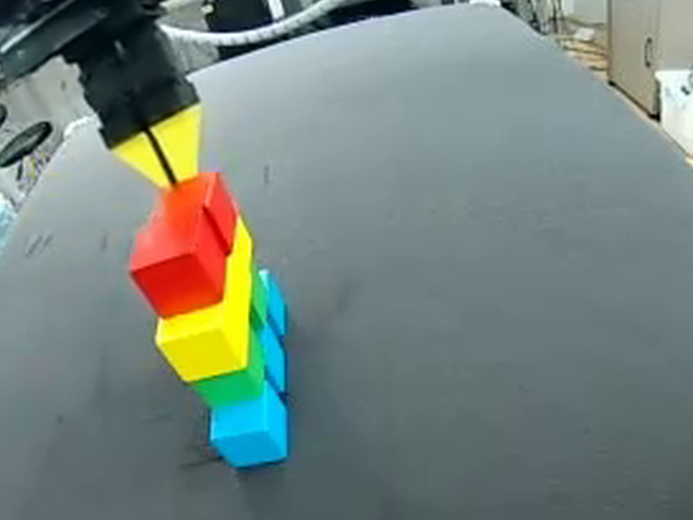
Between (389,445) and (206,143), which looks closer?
(389,445)

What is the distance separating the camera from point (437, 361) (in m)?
0.279

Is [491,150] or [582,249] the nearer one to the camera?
[582,249]

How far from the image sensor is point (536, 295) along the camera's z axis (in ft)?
0.977

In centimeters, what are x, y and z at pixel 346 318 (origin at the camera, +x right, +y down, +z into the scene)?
(0.0, 3.5, 31.8)

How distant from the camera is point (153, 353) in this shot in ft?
1.107

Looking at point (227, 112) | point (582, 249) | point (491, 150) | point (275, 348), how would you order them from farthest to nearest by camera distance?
point (227, 112) → point (491, 150) → point (582, 249) → point (275, 348)

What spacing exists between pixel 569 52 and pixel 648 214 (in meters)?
2.479

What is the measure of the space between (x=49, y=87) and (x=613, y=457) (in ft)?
11.193

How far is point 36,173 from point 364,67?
7.786 feet

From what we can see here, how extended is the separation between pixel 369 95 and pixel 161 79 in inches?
13.78

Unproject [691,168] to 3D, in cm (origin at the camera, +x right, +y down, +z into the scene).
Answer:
(27.0, -9.2, 36.3)

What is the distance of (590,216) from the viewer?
34.0 centimetres

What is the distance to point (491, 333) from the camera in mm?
285

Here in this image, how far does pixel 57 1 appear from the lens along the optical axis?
0.654ft

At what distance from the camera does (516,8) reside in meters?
2.517

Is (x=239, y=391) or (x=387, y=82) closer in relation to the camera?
(x=239, y=391)

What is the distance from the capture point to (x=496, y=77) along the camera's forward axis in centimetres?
52.9

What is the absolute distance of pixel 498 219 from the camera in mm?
355

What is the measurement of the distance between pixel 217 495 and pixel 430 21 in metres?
0.681

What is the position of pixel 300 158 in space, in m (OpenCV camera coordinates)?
(-0.041, -0.093, 0.476)

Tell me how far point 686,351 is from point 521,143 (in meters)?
0.230

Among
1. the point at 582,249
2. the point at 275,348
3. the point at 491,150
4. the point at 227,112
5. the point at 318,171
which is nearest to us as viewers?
the point at 275,348
